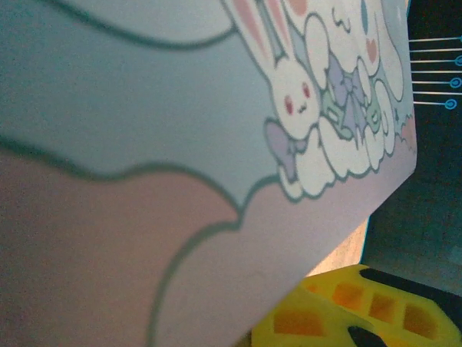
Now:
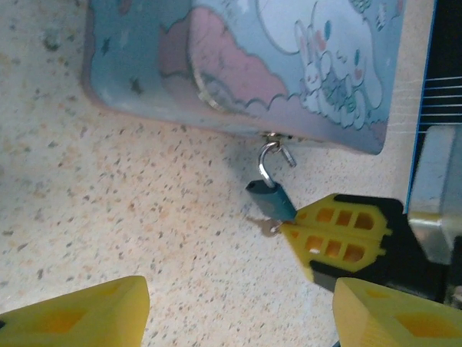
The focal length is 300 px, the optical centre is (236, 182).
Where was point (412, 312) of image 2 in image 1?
on the gripper
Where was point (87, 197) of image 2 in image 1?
out of view
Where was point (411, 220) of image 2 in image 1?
moved
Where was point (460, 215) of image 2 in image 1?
out of view
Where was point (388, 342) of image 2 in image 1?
on the gripper
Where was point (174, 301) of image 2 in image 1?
out of view
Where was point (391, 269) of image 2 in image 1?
out of view
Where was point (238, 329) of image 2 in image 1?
out of view
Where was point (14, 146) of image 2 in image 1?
out of view
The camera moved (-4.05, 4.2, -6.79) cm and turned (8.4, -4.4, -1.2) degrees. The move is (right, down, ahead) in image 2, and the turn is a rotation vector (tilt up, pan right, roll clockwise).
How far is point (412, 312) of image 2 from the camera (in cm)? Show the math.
Same point in image 1: it moves with the camera, so can't triangulate
Depth ~ 6.9 cm
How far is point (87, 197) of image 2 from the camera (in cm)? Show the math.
Same point in image 1: out of view, so can't triangulate
Depth ~ 13.4 cm
